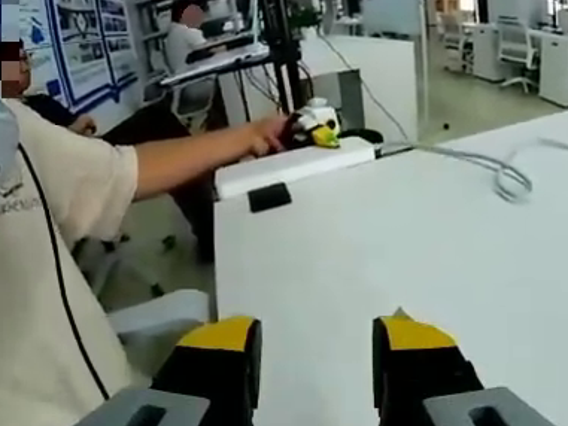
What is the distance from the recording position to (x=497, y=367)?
0.493ft

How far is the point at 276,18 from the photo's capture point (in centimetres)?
72.7

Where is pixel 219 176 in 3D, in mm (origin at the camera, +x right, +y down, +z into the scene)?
(-87, -48, 418)

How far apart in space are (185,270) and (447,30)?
15.412 ft

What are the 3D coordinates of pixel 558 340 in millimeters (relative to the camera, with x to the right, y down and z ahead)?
(186, 98, 144)

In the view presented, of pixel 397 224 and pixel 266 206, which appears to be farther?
pixel 266 206

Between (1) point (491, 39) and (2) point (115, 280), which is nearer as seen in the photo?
(2) point (115, 280)

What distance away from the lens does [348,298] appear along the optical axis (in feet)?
0.768

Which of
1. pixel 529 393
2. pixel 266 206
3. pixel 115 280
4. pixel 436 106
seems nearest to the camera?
pixel 529 393

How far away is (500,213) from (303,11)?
9.364ft

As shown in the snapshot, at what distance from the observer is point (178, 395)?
0.238 feet

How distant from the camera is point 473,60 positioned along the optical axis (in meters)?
3.245

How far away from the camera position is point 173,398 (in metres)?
0.072

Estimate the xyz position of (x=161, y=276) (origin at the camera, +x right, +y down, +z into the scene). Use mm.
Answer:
(-593, 315, 1428)

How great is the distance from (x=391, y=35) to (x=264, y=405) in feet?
8.477

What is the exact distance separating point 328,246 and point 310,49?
201.0 centimetres

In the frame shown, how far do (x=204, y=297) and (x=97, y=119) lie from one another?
8.476 feet

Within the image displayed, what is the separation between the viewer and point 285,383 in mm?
184

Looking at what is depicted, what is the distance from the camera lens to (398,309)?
0.702 feet

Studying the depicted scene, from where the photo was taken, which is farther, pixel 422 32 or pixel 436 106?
pixel 436 106

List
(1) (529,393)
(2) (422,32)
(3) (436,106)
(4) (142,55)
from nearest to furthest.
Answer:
1. (1) (529,393)
2. (2) (422,32)
3. (3) (436,106)
4. (4) (142,55)

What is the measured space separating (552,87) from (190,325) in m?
3.666

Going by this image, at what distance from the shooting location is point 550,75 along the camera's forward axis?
2112 millimetres
